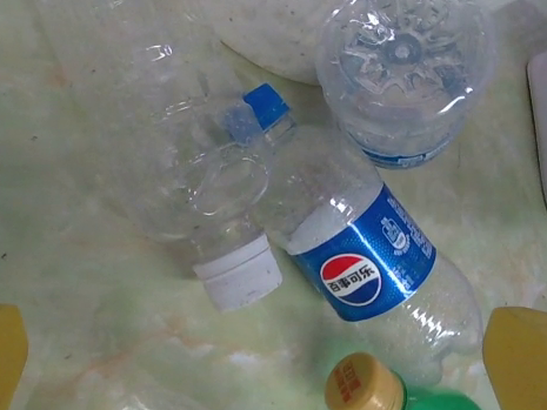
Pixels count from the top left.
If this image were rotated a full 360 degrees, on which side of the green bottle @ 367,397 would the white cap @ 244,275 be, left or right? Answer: Left.
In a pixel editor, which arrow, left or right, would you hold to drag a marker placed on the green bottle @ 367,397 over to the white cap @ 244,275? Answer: Left.
